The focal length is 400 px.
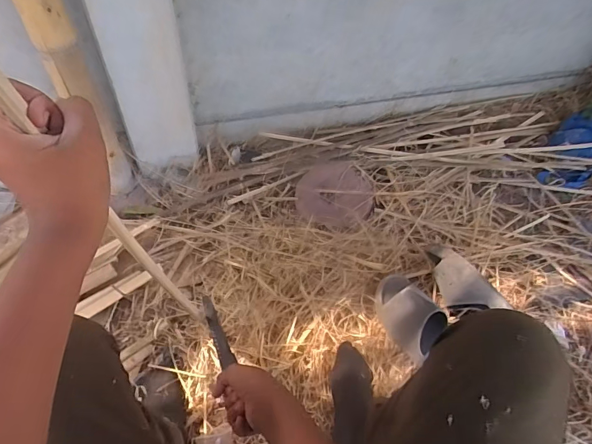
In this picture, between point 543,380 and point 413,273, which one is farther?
point 413,273

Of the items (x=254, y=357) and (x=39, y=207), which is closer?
(x=39, y=207)

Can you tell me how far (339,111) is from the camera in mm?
1301

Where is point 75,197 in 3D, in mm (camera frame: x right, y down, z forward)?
(-164, -18, 300)

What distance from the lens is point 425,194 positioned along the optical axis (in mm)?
1130

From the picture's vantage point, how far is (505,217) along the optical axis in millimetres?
1117

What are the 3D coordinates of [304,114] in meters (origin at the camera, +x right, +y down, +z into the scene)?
(0.027, -0.340, 1.259)

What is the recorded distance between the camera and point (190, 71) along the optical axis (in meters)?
1.06

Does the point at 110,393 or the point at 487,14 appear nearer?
the point at 110,393

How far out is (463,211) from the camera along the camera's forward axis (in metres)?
1.10

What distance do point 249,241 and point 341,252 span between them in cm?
24.3

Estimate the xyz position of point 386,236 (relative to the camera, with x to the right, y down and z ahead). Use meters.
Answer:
(0.232, 0.038, 1.000)

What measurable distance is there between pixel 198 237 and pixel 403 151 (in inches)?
25.74

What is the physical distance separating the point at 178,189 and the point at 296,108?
43.3cm

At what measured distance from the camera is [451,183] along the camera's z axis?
1.16 metres

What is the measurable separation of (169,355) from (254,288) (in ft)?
0.78

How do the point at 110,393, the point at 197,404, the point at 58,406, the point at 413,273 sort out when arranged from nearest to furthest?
the point at 58,406 < the point at 110,393 < the point at 197,404 < the point at 413,273

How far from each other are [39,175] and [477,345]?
42.9 centimetres

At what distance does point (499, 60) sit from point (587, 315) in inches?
32.38

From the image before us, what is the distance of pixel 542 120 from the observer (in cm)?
135.4

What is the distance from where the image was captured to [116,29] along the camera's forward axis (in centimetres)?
86.4

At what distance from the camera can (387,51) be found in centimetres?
117.6

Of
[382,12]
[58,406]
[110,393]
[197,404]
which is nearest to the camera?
[58,406]
